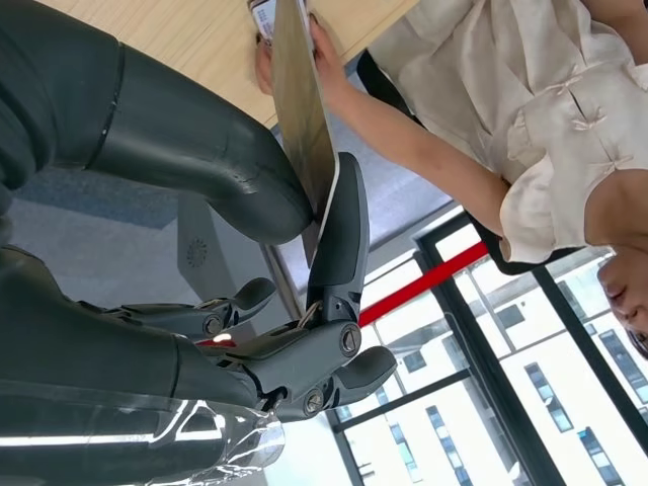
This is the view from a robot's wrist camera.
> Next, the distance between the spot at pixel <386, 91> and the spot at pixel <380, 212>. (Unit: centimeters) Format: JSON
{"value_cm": 222.0}
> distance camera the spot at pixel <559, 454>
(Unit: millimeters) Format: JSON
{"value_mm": 2979}
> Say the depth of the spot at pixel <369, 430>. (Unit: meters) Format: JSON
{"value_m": 3.774}
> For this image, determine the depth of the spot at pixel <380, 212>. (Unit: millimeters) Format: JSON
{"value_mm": 3112}
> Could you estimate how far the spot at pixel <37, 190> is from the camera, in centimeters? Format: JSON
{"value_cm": 160.4}
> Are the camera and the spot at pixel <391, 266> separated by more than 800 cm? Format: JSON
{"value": false}
